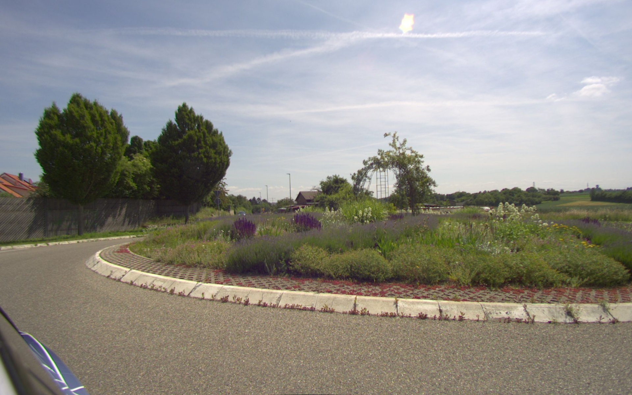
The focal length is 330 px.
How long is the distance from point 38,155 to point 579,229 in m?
26.6

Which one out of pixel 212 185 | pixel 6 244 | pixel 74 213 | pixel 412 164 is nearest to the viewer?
pixel 412 164

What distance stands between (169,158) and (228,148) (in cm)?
543

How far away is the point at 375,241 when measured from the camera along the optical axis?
20.9 feet

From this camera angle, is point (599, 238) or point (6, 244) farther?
point (6, 244)

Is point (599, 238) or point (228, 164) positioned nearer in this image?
point (599, 238)

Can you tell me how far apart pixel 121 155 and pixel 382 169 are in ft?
58.0

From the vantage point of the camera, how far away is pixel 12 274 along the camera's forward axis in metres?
7.32

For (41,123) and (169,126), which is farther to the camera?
(169,126)

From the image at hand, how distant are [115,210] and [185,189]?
7.24m

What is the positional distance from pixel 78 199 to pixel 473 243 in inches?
927

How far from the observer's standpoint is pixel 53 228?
80.1 feet

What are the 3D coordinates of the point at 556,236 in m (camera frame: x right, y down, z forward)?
(5.08, 0.81, 6.81)

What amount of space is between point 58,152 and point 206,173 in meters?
11.3

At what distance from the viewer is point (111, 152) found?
71.3 ft

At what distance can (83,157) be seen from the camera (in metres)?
20.4

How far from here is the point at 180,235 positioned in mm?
12312

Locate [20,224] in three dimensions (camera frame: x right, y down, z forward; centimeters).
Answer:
(-1967, 187, 2223)

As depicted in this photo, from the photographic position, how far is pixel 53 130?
20131 mm

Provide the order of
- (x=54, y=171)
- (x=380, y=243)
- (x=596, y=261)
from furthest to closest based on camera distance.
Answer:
(x=54, y=171)
(x=380, y=243)
(x=596, y=261)

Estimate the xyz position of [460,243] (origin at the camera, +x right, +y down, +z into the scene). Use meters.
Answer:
(2.69, 0.82, 5.89)

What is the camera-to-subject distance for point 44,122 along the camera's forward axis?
2018 cm

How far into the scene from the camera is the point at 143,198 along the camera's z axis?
36044mm
